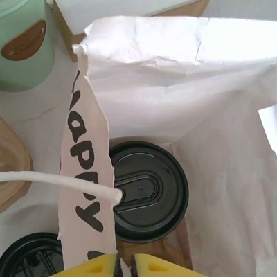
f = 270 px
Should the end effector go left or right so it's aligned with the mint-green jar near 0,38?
Left
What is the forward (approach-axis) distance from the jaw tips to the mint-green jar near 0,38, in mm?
217 mm
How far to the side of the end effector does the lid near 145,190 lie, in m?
Right 0.02 m
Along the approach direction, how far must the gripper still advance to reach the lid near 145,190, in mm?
127 mm
